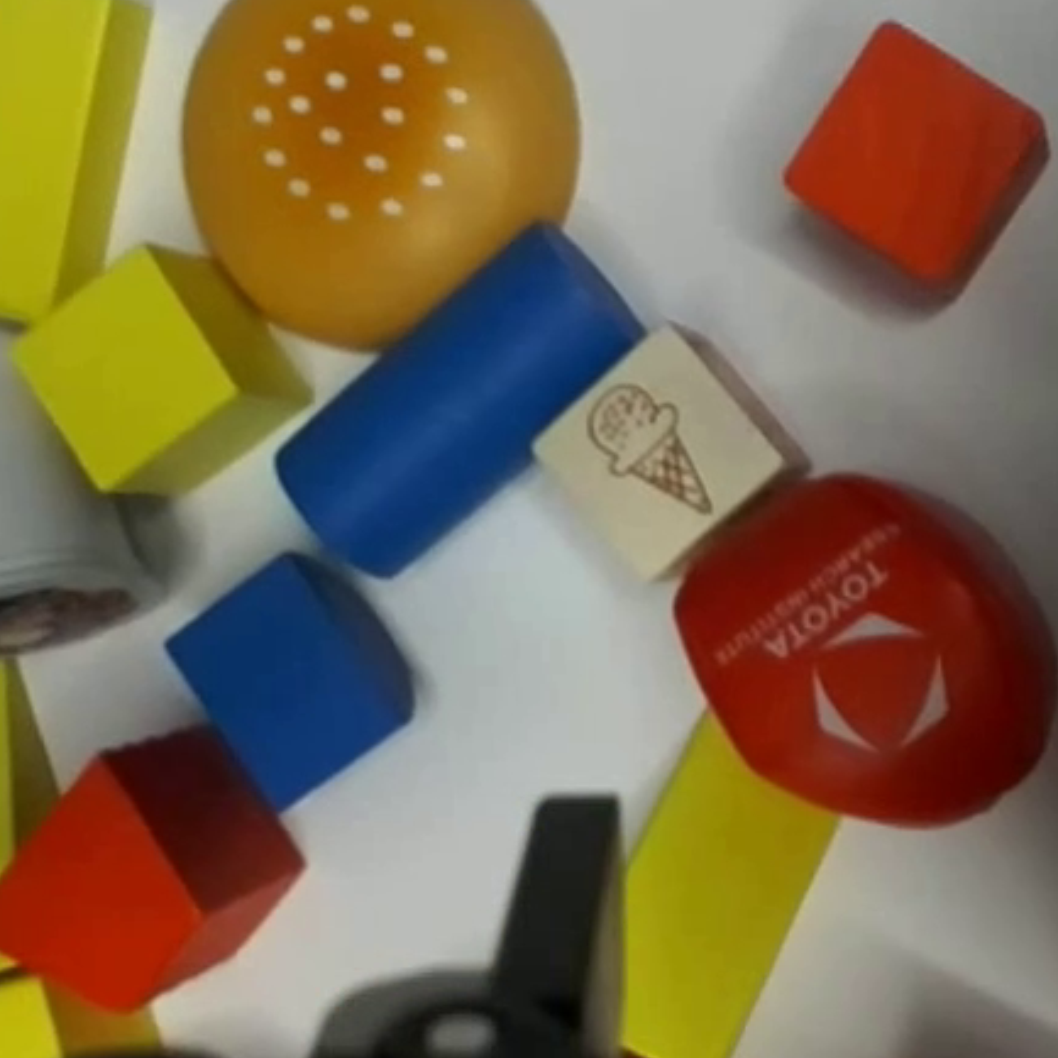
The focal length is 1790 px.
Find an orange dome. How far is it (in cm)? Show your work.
Position in the image: (382, 120)
Edge pixels: (205, 243), (533, 5)
Apparent size = √((533 - 205)² + (243 - 5)²) = 405 px
Actual size ≈ 6.8 cm
Distance from the camera = focal length · actual size / apparent size = 1790 · 6.8 / 405 = 30.1 cm
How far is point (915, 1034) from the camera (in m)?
0.305
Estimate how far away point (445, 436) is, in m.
0.285
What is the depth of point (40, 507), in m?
0.291
